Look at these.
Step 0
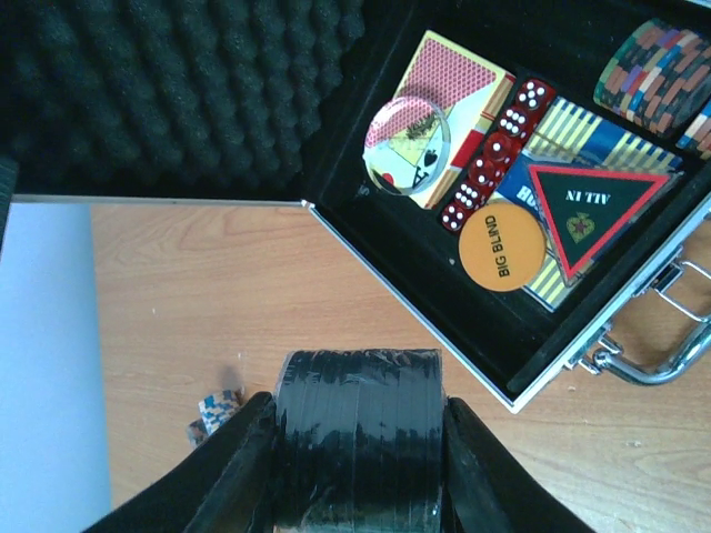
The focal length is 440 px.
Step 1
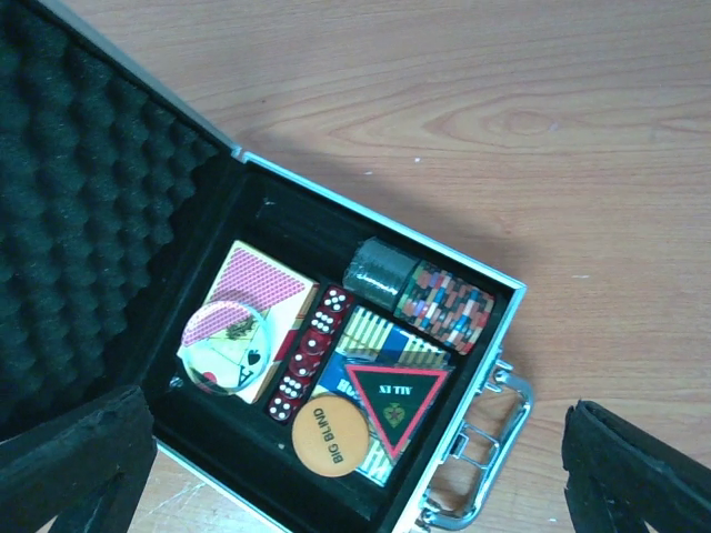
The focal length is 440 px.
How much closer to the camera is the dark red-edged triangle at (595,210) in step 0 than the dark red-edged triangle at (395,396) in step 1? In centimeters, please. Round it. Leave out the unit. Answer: 5
